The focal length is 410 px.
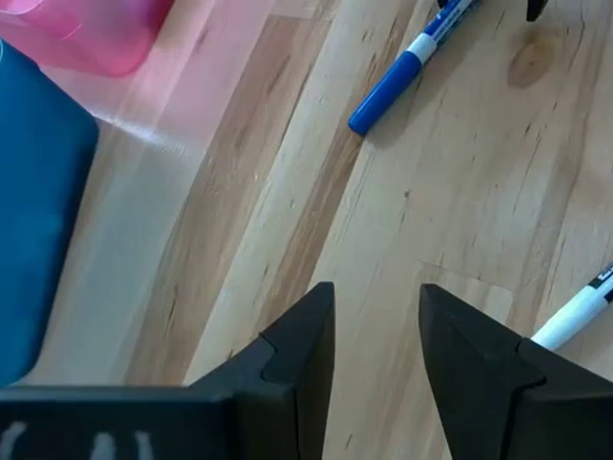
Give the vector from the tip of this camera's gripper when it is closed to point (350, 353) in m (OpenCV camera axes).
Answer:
(-0.001, 0.035, 0.074)

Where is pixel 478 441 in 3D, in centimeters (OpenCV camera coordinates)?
(3.0, 3.7, 6.9)

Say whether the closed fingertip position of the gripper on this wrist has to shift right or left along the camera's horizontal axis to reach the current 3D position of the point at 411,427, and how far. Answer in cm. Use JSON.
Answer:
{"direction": "right", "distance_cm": 2.3}

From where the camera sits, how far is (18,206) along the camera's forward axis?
229 mm

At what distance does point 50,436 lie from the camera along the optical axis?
0.037 meters

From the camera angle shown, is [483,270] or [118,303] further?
[118,303]

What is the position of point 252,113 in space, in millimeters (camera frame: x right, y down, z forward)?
(-30, -66, 238)

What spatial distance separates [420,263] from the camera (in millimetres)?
182

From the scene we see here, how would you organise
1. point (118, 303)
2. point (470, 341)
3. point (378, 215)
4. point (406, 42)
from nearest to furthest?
1. point (470, 341)
2. point (378, 215)
3. point (406, 42)
4. point (118, 303)

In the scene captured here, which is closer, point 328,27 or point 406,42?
point 406,42

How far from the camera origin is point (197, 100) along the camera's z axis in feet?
0.838

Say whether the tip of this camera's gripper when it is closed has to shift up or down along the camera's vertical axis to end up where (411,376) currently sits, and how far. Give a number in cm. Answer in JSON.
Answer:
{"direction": "down", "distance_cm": 4.2}

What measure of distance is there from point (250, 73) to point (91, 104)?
118mm

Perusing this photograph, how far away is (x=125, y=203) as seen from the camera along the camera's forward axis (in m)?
0.253

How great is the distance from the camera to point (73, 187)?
26.1cm

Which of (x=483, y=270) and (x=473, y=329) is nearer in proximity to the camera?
(x=473, y=329)

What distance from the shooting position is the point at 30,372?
24.4 centimetres

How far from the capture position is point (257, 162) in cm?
22.8

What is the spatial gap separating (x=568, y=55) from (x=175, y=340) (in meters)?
0.236

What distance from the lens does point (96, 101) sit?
0.287 metres

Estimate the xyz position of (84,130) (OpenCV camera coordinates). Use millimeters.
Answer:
(-135, -61, 266)

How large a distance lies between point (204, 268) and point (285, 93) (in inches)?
4.15

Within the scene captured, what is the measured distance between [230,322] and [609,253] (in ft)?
0.563

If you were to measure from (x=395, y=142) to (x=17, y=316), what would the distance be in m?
0.219

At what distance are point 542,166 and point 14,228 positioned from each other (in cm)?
26.2

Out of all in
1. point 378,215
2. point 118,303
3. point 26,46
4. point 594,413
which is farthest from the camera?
point 26,46

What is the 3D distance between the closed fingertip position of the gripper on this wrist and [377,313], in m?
0.078
